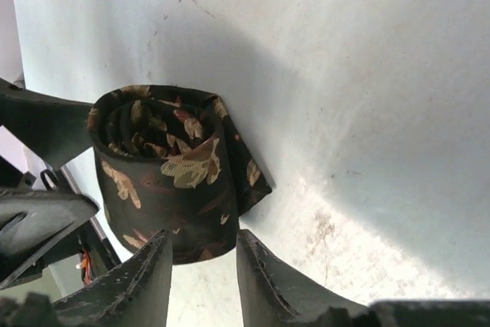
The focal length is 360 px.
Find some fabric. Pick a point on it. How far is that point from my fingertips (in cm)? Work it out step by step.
Where the fingertips would meet: pixel (202, 234), depth ≈ 14.9 cm
Fabric: pixel (180, 176), depth ≈ 15.7 cm
Ahead = object depth - fingertip depth = 15.7 - 14.9 = 0.8 cm
Right of the fingertips ≈ -1.0 cm
Down from the fingertips ≈ -2.4 cm
Total distance = sqrt(ahead^2 + right^2 + down^2) = sqrt(0.8^2 + (-1.0)^2 + (-2.4)^2) = 2.7 cm
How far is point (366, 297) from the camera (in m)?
0.15
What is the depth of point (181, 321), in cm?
32.2
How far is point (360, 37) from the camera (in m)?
0.12
